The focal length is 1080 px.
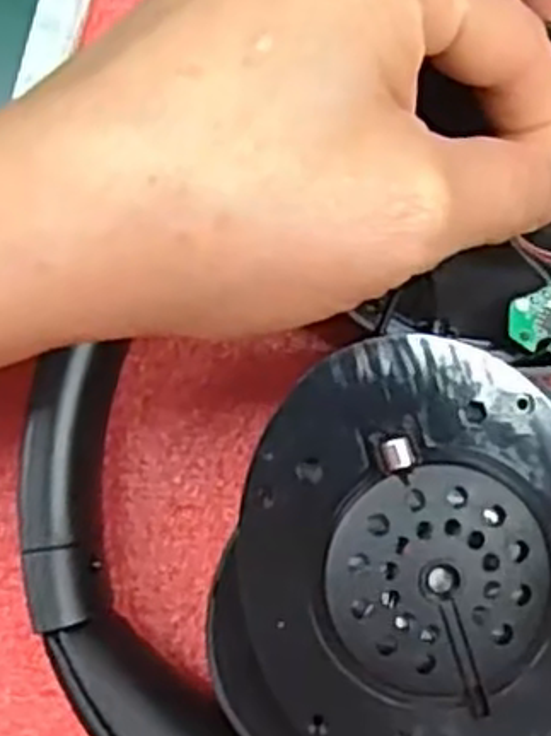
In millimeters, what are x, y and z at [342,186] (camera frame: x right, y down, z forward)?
(10, -28, 164)

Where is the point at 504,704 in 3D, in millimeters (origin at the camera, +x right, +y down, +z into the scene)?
(42, 62, 199)

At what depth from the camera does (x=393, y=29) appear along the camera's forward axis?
16.5cm

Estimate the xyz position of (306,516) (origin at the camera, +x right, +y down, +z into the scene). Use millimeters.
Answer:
(6, 27, 199)

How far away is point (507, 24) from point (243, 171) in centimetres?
6.2

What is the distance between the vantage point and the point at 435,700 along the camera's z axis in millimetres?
199

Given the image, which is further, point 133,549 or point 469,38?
point 133,549

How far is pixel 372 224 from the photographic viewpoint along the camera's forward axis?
0.17m

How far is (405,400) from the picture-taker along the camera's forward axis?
19.8 cm

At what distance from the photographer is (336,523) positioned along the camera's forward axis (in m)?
0.20

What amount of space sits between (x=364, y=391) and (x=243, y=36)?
0.07m

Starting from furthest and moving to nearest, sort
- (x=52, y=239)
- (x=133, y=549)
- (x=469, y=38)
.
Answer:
(x=133, y=549) > (x=469, y=38) > (x=52, y=239)

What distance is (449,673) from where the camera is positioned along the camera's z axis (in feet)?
0.64

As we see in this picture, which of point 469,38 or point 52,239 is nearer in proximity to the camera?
point 52,239

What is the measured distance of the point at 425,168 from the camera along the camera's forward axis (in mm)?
169

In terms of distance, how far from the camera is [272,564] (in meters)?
0.20

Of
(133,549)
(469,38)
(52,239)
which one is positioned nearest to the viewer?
(52,239)

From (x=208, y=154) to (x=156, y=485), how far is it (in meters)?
0.10

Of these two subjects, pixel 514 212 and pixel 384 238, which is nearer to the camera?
pixel 384 238

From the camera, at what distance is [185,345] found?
237 mm

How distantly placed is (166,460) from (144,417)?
1.0 centimetres

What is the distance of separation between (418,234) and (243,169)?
0.101 ft
